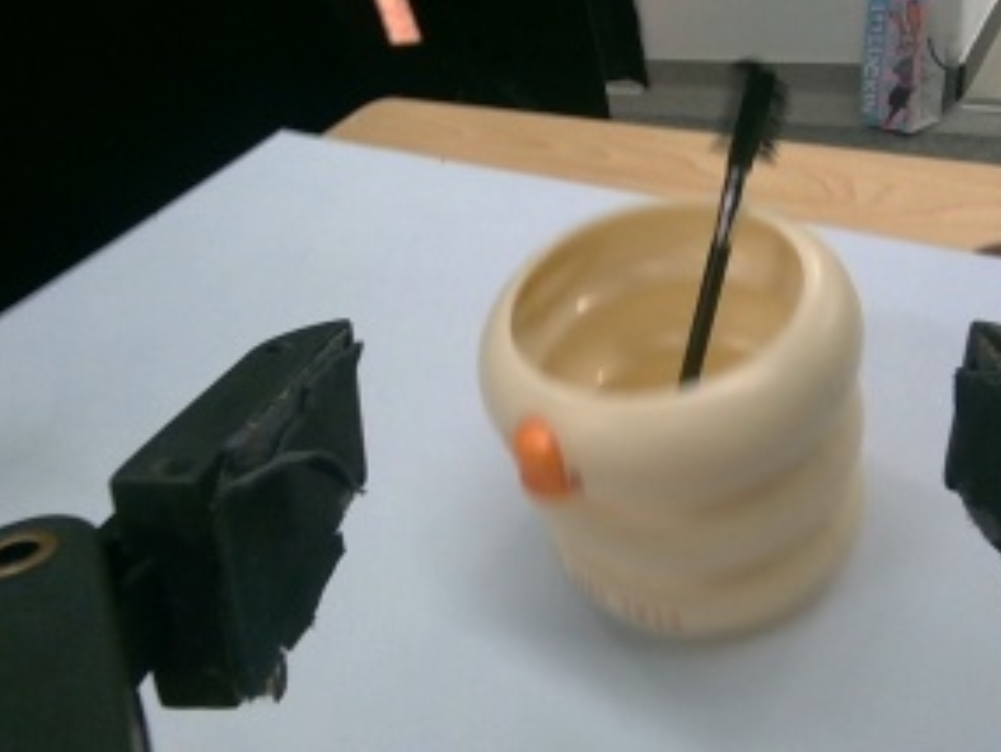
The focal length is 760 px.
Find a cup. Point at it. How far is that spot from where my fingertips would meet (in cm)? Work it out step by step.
Where the fingertips would meet: pixel (643, 376), depth ≈ 11.2 cm
Cup: pixel (691, 480), depth ≈ 17.7 cm
Forward = object depth - fingertip depth = 17.7 - 11.2 = 6.5 cm
Right of the fingertips ≈ 1.6 cm
Down from the fingertips ≈ 2.8 cm
Total distance = √(forward² + right² + down²) = √(6.5² + 1.6² + 2.8²) = 7.3 cm
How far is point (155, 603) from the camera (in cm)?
6.6
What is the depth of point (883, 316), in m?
0.306
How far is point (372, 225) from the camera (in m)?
0.469
